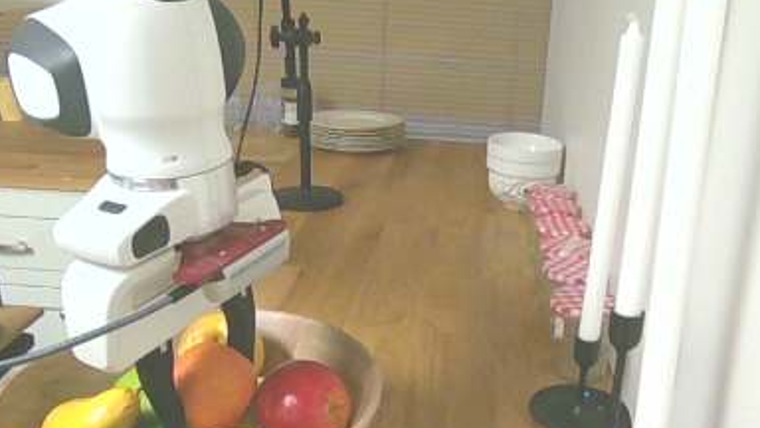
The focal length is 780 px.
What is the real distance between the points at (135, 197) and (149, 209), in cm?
1.7
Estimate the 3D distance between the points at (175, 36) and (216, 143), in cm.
8.0
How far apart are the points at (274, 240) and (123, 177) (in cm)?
15.7
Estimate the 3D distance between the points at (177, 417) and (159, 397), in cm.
2.4
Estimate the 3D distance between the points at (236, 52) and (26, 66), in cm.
15.6
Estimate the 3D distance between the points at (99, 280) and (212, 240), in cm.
9.0
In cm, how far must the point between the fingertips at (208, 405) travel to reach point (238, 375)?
3.6
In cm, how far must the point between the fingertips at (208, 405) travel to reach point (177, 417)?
4.8
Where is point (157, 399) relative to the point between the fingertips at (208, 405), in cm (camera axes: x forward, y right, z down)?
-5.4, -2.4, -1.7
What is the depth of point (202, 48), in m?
0.51
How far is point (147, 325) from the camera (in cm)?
54.9
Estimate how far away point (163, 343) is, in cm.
57.6
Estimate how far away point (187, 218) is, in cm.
53.3
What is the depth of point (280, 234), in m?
0.66
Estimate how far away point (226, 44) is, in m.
0.62
